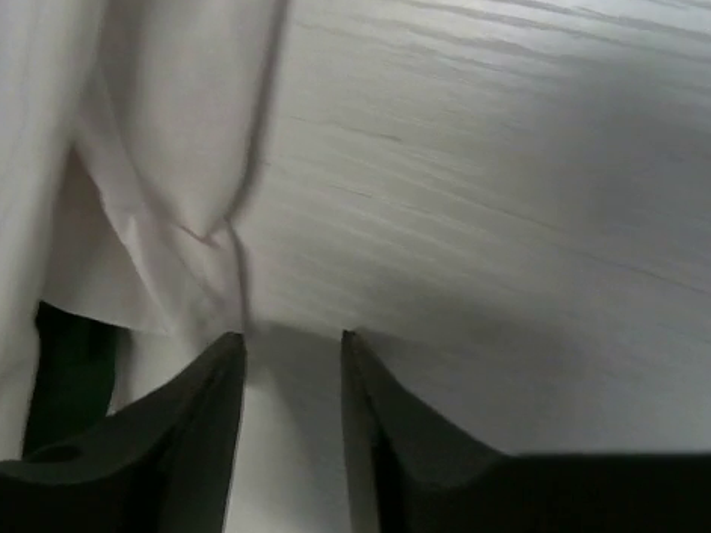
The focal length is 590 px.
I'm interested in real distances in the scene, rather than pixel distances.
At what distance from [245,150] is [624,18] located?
8.2cm

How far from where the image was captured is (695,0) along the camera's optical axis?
105 mm

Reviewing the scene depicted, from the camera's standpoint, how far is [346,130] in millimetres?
132

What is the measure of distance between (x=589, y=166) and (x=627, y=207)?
0.035ft

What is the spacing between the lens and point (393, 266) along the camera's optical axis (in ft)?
0.450

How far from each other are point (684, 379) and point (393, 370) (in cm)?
6.2

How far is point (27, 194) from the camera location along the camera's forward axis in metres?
0.124

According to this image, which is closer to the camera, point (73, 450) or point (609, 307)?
point (73, 450)

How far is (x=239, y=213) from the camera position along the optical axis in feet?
0.484

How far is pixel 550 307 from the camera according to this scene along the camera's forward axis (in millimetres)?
128

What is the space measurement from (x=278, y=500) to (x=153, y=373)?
0.174 feet

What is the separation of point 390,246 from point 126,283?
6.9cm

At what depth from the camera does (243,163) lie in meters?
0.141

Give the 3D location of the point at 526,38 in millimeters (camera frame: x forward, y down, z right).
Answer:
(115, -43, 32)

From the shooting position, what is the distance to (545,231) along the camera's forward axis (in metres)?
0.124

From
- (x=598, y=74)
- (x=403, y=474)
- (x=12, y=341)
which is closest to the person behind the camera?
(x=403, y=474)

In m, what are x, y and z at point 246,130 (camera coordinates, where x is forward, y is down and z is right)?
(0.137, -0.032, -0.025)

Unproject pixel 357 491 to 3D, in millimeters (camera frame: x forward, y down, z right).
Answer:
(101, 39, 0)

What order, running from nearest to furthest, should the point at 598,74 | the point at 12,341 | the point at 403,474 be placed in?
the point at 403,474 → the point at 598,74 → the point at 12,341

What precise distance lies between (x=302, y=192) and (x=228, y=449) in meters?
0.060

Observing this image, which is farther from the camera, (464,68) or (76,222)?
(76,222)

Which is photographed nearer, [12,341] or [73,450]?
[73,450]

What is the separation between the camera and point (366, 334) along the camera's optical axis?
0.475ft
